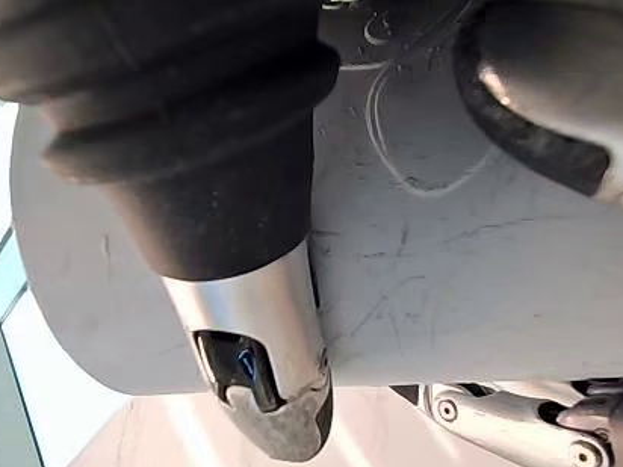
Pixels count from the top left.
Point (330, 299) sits 0.083 m from the camera.
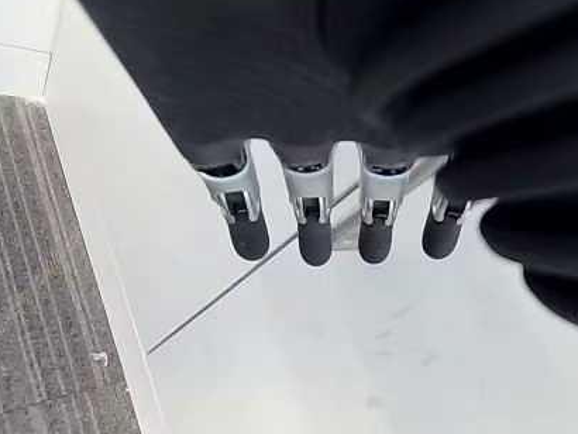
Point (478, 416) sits 0.170 m from the camera.
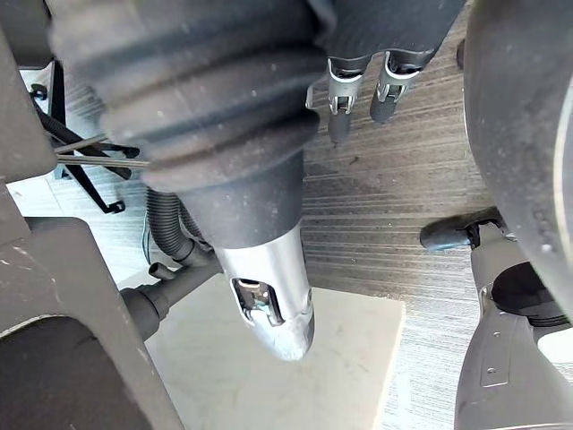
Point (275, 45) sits 0.042 m from the camera.
